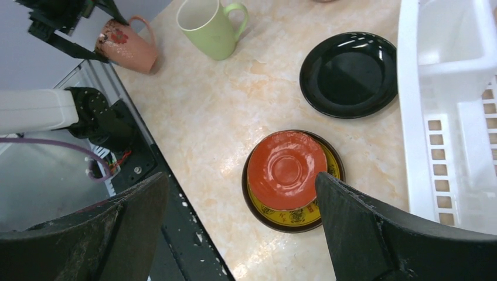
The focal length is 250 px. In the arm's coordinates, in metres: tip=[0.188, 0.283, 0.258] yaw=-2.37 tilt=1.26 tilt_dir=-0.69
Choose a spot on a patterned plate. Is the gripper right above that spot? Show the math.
Patterned plate: at (297, 220)
Spot straight below the gripper: (298, 215)
Offset right in the image ≈ -0.001 m
Offset up in the image ≈ -0.009 m
Image right, in the arm's axes = (cos(yaw), sin(yaw)) = (cos(-2.37), sin(-2.37)) = (-0.717, -0.697)
Image up, in the arm's axes = (-sin(yaw), cos(yaw)) = (0.697, -0.717)
Move = offset right × image right + offset up × image up = -0.001 × (-0.717, -0.697) + (-0.009) × (0.697, -0.717) = (-0.006, 0.007) m
New position = tip + move = (0.188, 0.283) + (-0.006, 0.007) = (0.182, 0.290) m
Distance to move = √((-0.006)² + 0.007²) = 0.009 m
Lined up (within 0.02 m)? 0.009 < 0.02, so yes
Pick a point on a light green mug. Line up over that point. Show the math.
Light green mug: at (221, 39)
Spot straight below the gripper: (298, 215)
Offset right in the image ≈ -0.107 m
Offset up in the image ≈ 0.298 m
Image right, in the arm's axes = (cos(yaw), sin(yaw)) = (cos(-2.37), sin(-2.37)) = (-0.717, -0.697)
Image up, in the arm's axes = (-sin(yaw), cos(yaw)) = (0.697, -0.717)
Move = offset right × image right + offset up × image up = -0.107 × (-0.717, -0.697) + 0.298 × (0.697, -0.717) = (0.284, -0.139) m
New position = tip + move = (0.188, 0.283) + (0.284, -0.139) = (0.472, 0.144) m
Distance to move = √(0.284² + (-0.139)²) = 0.316 m
Already lined up (within 0.02 m)? 0.316 ≥ 0.02, so no
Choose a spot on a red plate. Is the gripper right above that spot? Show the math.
Red plate: at (287, 161)
Spot straight below the gripper: (298, 215)
Offset right in the image ≈ -0.009 m
Offset up in the image ≈ 0.077 m
Image right, in the arm's axes = (cos(yaw), sin(yaw)) = (cos(-2.37), sin(-2.37)) = (-0.717, -0.697)
Image up, in the arm's axes = (-sin(yaw), cos(yaw)) = (0.697, -0.717)
Move = offset right × image right + offset up × image up = -0.009 × (-0.717, -0.697) + 0.077 × (0.697, -0.717) = (0.060, -0.049) m
New position = tip + move = (0.188, 0.283) + (0.060, -0.049) = (0.248, 0.234) m
Distance to move = √(0.060² + (-0.049)²) = 0.077 m
Lined up (within 0.02 m)? 0.077 ≥ 0.02, so no
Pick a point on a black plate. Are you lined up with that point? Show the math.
Black plate: at (349, 65)
Spot straight below the gripper: (298, 215)
Offset right in the image ≈ 0.099 m
Offset up in the image ≈ 0.225 m
Image right, in the arm's axes = (cos(yaw), sin(yaw)) = (cos(-2.37), sin(-2.37)) = (-0.717, -0.697)
Image up, in the arm's axes = (-sin(yaw), cos(yaw)) = (0.697, -0.717)
Move = offset right × image right + offset up × image up = 0.099 × (-0.717, -0.697) + 0.225 × (0.697, -0.717) = (0.086, -0.230) m
New position = tip + move = (0.188, 0.283) + (0.086, -0.230) = (0.274, 0.053) m
Distance to move = √(0.086² + (-0.230)²) = 0.246 m
Lined up (within 0.02 m)? 0.246 ≥ 0.02, so no
